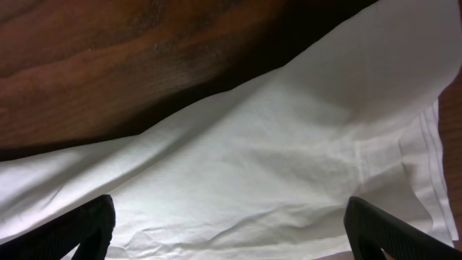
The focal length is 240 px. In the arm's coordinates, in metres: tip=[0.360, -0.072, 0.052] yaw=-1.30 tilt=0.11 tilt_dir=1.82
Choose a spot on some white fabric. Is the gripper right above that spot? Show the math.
White fabric: at (232, 183)
Where the gripper would land: (238, 155)
Gap right in the picture ≈ -0.004 m
Gap up in the picture ≈ -0.023 m
Picture right, in the arm's axes = (cos(yaw), sin(yaw)) = (cos(-1.30), sin(-1.30)) = (0.267, -0.964)
Picture up, in the arm's axes = (-sin(yaw), cos(yaw)) = (0.964, 0.267)
Move = gap right × picture right + gap up × picture up = -0.004 × (0.267, -0.964) + (-0.023) × (0.964, 0.267) = (-0.023, -0.002) m
Target = tip + move = (0.360, -0.072) + (-0.023, -0.002) = (0.337, -0.074) m
Length of the move = √((-0.023)² + (-0.002)²) = 0.023 m
Lined up (within 0.02 m)? 0.023 ≥ 0.02, so no
